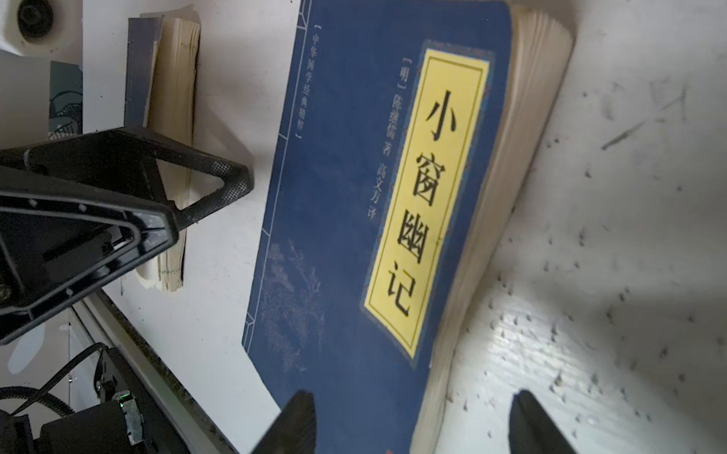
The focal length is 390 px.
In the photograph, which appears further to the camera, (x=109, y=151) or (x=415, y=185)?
(x=109, y=151)

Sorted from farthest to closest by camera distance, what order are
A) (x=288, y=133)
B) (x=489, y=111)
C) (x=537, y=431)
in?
1. (x=288, y=133)
2. (x=489, y=111)
3. (x=537, y=431)

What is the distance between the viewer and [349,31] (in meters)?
0.150

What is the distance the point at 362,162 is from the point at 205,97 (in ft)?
0.573

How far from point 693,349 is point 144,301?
415 mm

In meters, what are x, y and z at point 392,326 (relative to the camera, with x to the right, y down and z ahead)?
(0.011, 0.032, 0.142)

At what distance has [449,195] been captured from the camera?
0.381ft

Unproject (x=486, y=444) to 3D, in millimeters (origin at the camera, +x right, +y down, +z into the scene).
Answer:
(44, 70, 139)

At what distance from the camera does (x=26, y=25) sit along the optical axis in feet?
0.610

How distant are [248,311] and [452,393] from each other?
0.427 feet

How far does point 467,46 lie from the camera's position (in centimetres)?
10.6

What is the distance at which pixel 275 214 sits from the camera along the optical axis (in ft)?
0.672

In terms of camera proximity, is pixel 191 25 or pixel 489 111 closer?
pixel 489 111

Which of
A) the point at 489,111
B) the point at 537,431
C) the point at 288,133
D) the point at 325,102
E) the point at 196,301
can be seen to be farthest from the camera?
the point at 196,301

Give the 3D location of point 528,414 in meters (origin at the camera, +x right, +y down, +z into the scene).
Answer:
(0.036, 0.037, 0.083)

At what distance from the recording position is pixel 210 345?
29.7 cm

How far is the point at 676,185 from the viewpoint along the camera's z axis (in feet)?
0.289

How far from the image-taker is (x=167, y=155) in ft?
0.761

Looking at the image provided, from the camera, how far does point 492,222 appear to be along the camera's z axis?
0.116 meters

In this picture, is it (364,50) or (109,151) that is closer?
(364,50)

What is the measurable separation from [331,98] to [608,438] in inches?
5.71

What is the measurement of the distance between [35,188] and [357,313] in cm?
12.8

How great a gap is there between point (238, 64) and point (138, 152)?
73 mm
